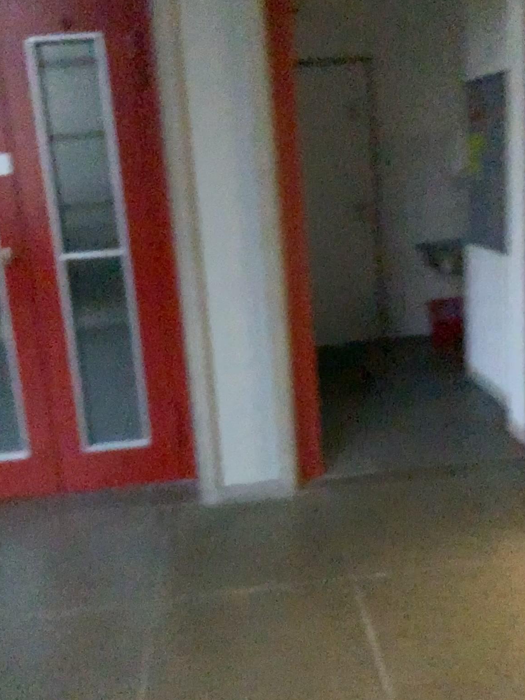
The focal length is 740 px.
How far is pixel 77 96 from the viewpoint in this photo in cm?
300

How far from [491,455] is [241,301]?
4.54 feet

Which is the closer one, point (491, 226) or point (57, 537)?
point (57, 537)

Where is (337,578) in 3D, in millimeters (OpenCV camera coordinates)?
(257, 778, 2559)

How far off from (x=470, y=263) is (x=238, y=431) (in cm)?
197

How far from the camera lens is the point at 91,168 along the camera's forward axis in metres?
3.09

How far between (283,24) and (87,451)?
2.01 meters

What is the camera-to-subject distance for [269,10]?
2.79 metres

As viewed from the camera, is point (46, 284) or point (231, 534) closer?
point (231, 534)

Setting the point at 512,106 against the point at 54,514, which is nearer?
the point at 54,514

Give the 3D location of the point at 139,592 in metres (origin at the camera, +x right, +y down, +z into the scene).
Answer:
(-0.42, 0.83, 2.58)

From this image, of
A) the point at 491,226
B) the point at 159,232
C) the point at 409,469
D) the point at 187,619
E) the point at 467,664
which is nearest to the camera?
the point at 467,664

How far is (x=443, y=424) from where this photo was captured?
3820 millimetres

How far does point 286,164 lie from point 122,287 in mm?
892

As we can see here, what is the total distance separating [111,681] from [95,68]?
2246 millimetres

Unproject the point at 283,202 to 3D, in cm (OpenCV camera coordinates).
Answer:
(8, -60, 298)

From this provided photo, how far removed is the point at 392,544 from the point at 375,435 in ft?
3.58

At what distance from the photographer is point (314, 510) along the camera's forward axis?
3046 mm

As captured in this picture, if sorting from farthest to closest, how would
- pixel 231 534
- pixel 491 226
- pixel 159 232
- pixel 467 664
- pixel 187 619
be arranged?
pixel 491 226, pixel 159 232, pixel 231 534, pixel 187 619, pixel 467 664

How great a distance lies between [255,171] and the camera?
114 inches

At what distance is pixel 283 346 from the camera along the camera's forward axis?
10.0 ft

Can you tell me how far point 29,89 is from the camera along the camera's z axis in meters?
2.97

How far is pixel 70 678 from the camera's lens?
2196 millimetres
